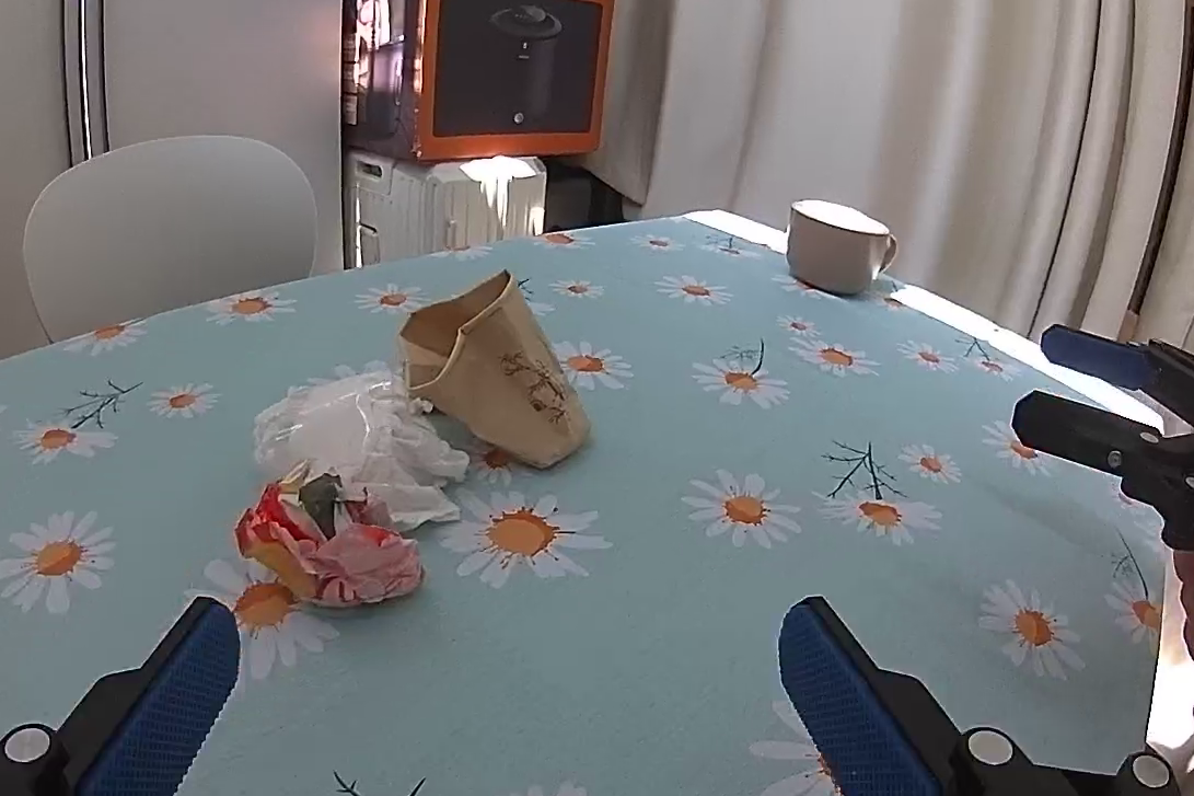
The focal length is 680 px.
need width of the tan paper cup
A. 0.033 m B. 0.058 m

B

checking depth order, the red-and-white wrapper or the tan paper cup nearer the camera?
A. the red-and-white wrapper B. the tan paper cup

A

what length is the tan paper cup
A. 0.139 m B. 0.357 m C. 0.223 m D. 0.087 m

D

Report the depth value at the white tissue.
A. 0.561 m B. 0.259 m C. 0.055 m D. 0.119 m

B

